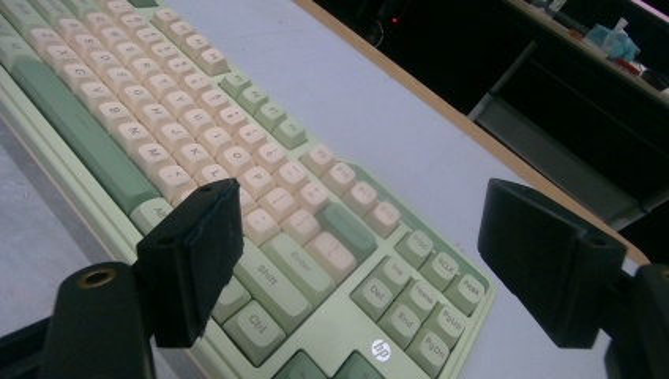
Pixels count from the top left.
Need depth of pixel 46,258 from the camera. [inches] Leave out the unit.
6.2
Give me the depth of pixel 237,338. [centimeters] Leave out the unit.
14.6
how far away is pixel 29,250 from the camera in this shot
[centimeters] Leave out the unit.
15.8
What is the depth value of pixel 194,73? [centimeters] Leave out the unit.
23.4
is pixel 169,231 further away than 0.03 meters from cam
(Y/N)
Y.
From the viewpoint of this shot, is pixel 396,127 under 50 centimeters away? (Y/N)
Y.
